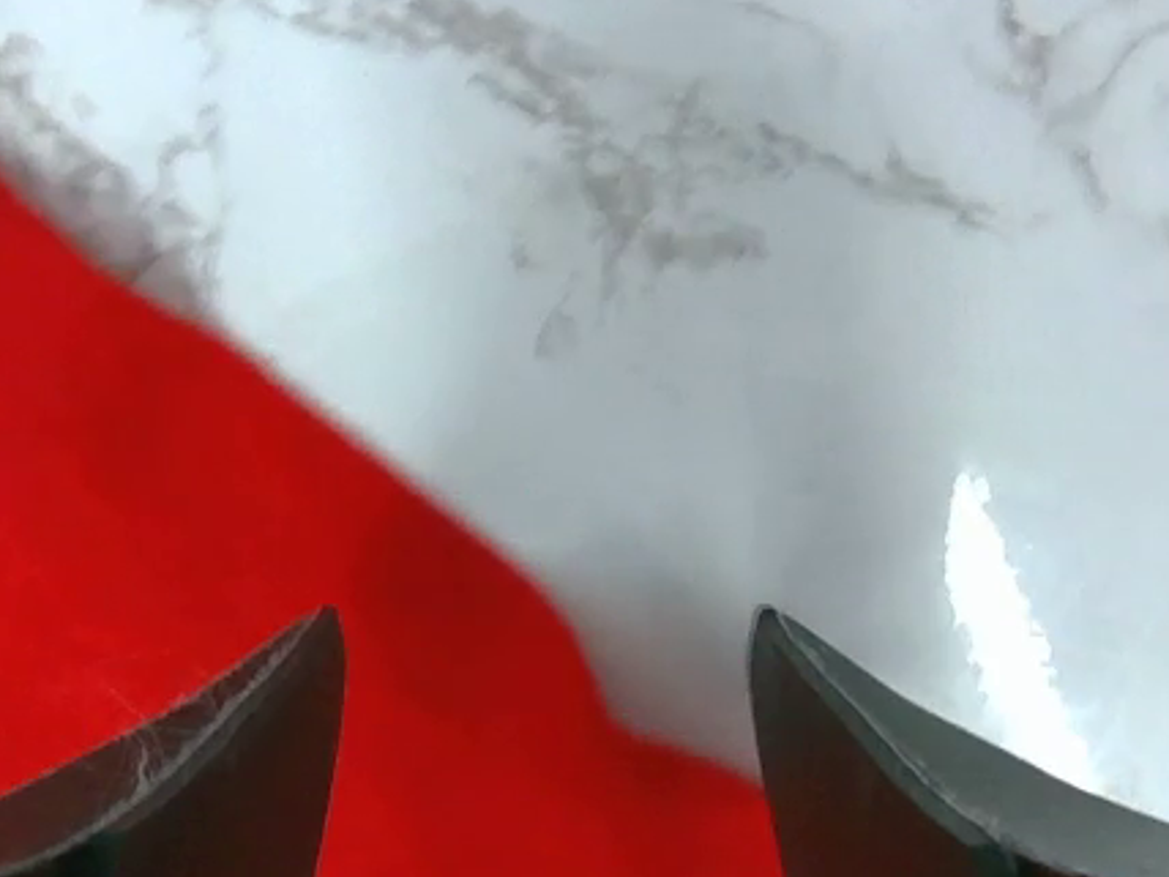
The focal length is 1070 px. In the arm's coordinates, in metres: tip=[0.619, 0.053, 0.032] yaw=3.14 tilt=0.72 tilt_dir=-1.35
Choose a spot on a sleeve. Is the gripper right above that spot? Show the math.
Sleeve: pixel (102, 550)
Where the gripper would land: (555, 627)
Offset right in the picture ≈ -0.069 m
Offset up in the picture ≈ 0.010 m
Picture right, in the arm's axes = (cos(yaw), sin(yaw)) = (cos(3.14), sin(3.14)) = (-1.000, 0.002)
Picture up, in the arm's axes = (-sin(yaw), cos(yaw)) = (-0.002, -1.000)
Move = offset right * picture right + offset up * picture up = -0.069 * (-1.000, 0.002) + 0.010 * (-0.002, -1.000) = (0.069, -0.010) m
Goal = tip + move = (0.619, 0.053) + (0.069, -0.010) = (0.688, 0.043) m
Distance to move = sqrt(0.069^2 + (-0.010)^2) = 0.070 m
Lined up (within 0.02 m)? 0.070 >= 0.02, so no
